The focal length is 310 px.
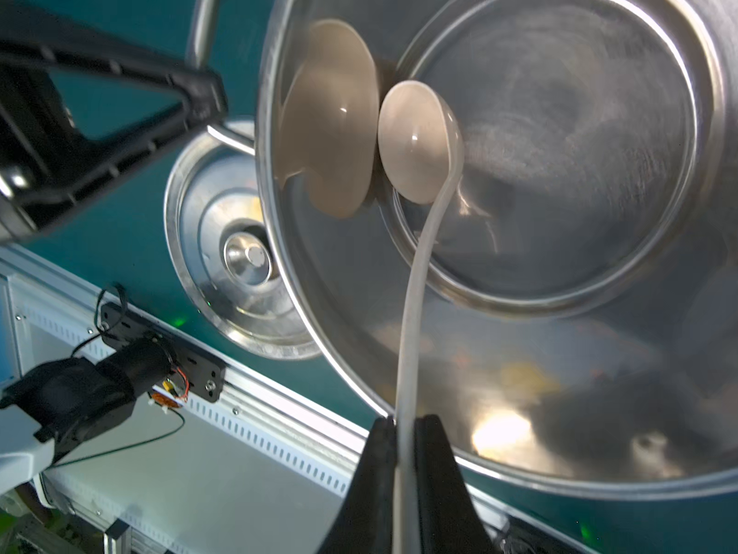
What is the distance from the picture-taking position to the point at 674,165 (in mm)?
216

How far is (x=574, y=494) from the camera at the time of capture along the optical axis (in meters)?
0.142

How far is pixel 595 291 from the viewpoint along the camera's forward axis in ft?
0.844

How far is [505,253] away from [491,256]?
12 millimetres

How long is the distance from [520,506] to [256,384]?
0.365 metres

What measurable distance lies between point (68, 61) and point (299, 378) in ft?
1.184

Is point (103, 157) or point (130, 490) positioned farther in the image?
point (130, 490)

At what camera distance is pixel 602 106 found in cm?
22.0

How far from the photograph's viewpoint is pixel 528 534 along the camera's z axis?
0.379m

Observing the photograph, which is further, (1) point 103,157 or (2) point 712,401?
(2) point 712,401

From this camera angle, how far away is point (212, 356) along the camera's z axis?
44.9 centimetres

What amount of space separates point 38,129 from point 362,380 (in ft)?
0.499

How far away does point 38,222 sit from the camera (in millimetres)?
120

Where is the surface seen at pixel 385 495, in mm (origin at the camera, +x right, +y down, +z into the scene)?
(4, 42, 66)

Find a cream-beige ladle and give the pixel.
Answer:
(417, 145)

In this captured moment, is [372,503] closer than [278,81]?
Yes

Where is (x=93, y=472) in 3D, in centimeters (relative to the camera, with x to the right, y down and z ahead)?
(-51.6, 34.3, 65.1)

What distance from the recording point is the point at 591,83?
21.7 cm
